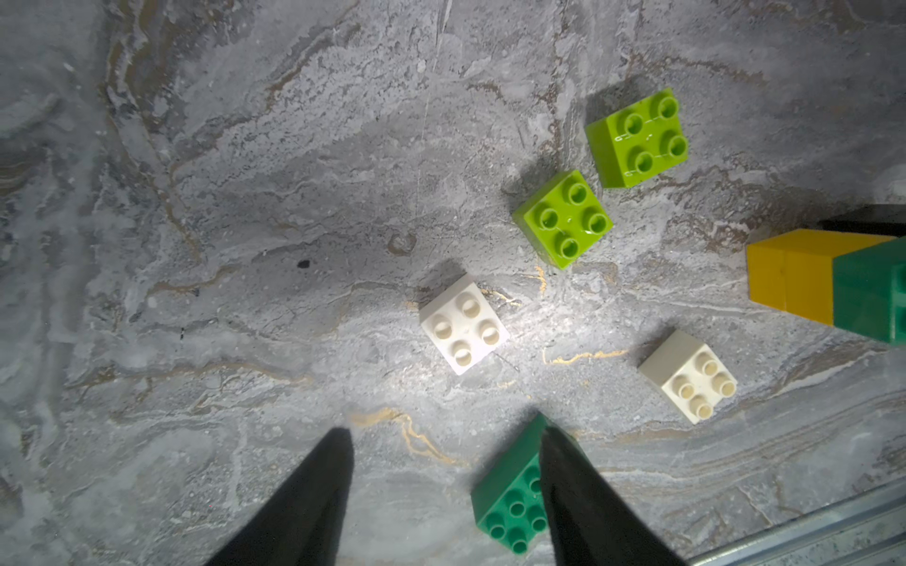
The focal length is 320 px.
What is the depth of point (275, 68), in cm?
14.3
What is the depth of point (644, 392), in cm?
18.8
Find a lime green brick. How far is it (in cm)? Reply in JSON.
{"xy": [637, 142], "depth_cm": 14.2}
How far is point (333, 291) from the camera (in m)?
0.163
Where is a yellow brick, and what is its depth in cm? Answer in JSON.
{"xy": [791, 262], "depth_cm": 15.3}
